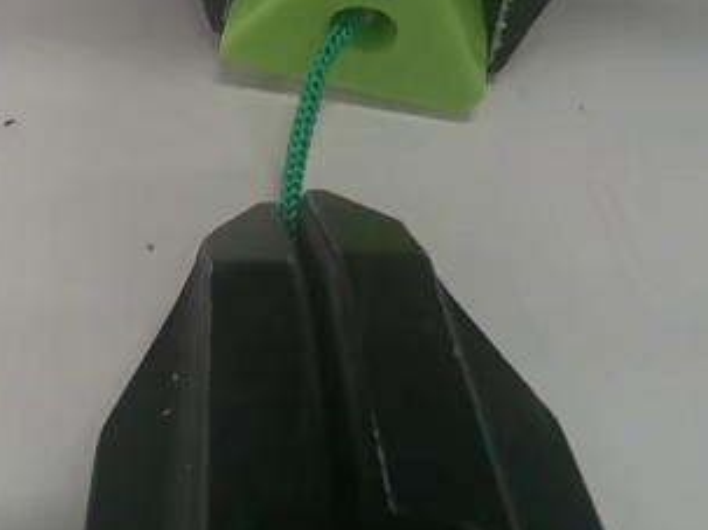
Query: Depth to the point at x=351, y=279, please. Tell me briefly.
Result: The point at x=351, y=279 is at a depth of 76mm.
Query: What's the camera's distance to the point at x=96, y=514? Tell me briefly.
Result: Looking through the camera, the point at x=96, y=514 is about 64mm away.
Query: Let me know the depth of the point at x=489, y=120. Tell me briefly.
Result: The camera is separated from the point at x=489, y=120 by 113mm.
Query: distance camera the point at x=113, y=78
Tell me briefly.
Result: The estimated depth of the point at x=113, y=78 from the camera is 108mm.
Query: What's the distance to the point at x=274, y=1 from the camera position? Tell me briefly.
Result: The range from the camera to the point at x=274, y=1 is 99mm.
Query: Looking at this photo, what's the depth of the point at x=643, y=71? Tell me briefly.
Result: The point at x=643, y=71 sits 119mm from the camera.
